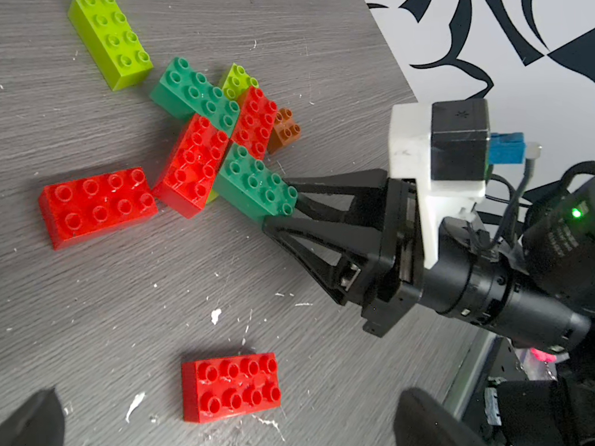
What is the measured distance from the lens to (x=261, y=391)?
0.857 ft

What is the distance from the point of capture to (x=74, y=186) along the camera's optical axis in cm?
20.5

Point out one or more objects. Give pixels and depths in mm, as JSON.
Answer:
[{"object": "loose red brick", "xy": [231, 387], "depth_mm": 246}, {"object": "lime brick", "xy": [111, 38], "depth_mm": 252}]

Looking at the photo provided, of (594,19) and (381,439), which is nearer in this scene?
(381,439)

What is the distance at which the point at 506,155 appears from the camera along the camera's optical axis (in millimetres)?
232

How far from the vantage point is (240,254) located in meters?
0.31

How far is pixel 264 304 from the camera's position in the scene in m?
0.31

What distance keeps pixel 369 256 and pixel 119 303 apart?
0.16m

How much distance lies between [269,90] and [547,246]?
0.27m

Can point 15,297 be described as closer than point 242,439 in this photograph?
Yes

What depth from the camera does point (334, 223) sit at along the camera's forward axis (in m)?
0.28

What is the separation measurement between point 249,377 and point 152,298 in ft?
0.26

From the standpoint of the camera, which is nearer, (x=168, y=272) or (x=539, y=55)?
(x=168, y=272)

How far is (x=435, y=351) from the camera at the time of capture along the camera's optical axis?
1.535ft

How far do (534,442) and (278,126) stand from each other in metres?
0.40

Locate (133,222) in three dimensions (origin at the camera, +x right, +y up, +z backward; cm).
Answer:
(-10.4, 0.0, -23.2)

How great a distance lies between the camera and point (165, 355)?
0.24 metres

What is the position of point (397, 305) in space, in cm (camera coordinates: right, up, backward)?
(6.0, -4.8, -26.7)
